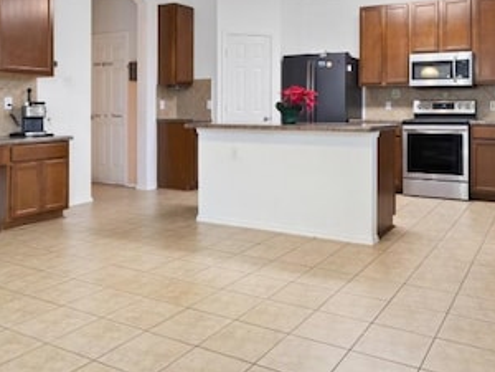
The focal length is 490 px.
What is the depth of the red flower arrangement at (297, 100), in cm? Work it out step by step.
Edges: (280, 98), (317, 99)
True size: about 33.2 cm
Apparent size = sqrt((317 - 280)^2 + (99 - 98)^2) = 37 px
Distance = focal length * true size / apparent size = 490 * 33.2 / 37 = 439.7 cm
